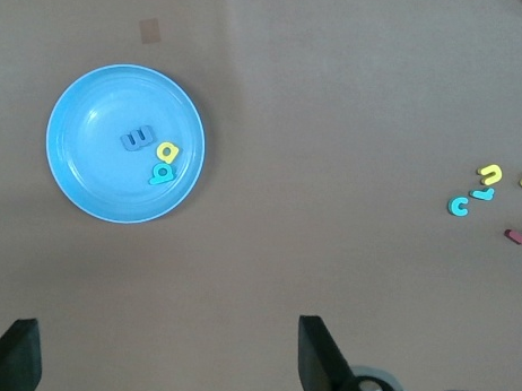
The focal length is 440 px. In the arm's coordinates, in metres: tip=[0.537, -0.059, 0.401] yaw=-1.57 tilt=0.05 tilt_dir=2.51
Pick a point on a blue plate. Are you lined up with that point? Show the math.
Blue plate: pixel (113, 120)
Going straight down, the gripper lands at: (199, 170)
Gap right in the image ≈ -0.109 m
Gap up in the image ≈ 0.064 m
Image right, in the arm's axes = (cos(yaw), sin(yaw)) = (cos(-1.57), sin(-1.57)) = (0.001, -1.000)
Image up, in the arm's axes = (-sin(yaw), cos(yaw)) = (1.000, 0.001)
Move = gap right · image right + gap up · image up = -0.109 · (0.001, -1.000) + 0.064 · (1.000, 0.001) = (0.064, 0.109) m
Goal = tip + move = (0.537, -0.059) + (0.064, 0.109) = (0.601, 0.050) m
Length of the move = √(0.064² + 0.109²) = 0.126 m
Lined up (within 0.02 m)? 0.126 ≥ 0.02, so no
